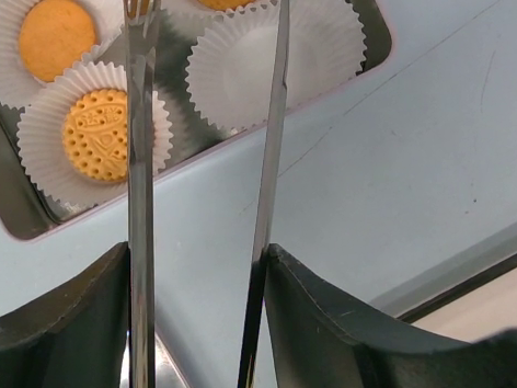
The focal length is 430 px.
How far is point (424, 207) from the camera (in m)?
0.22
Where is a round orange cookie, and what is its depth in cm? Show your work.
Location: (58, 32)
Edges: (23, 60), (83, 10)
Span in the image = sqrt((83 - 23)**2 + (60 - 10)**2) = 78 px
Physical span ~ 4.2 cm
Distance from the camera = focal length * physical span / span in the image = 430 * 4.2 / 78 = 23.2 cm
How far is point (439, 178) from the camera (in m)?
0.22
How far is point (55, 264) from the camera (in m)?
0.25
